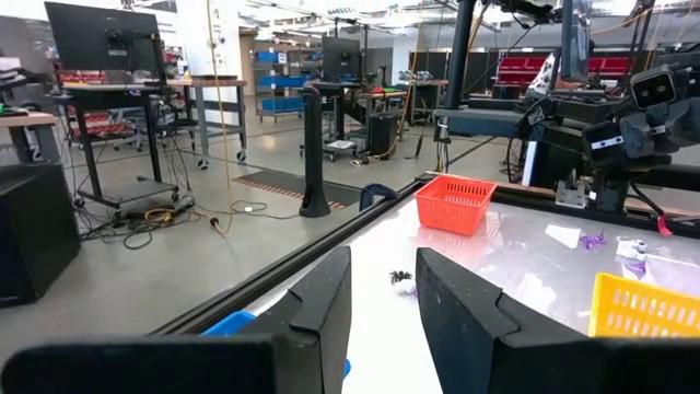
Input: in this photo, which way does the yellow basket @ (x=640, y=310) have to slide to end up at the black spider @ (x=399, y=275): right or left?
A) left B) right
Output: A
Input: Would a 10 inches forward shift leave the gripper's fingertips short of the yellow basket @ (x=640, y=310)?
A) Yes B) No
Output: B
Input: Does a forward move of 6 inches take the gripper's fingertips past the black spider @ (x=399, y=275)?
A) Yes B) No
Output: B
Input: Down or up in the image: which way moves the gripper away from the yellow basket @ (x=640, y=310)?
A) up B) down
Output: A
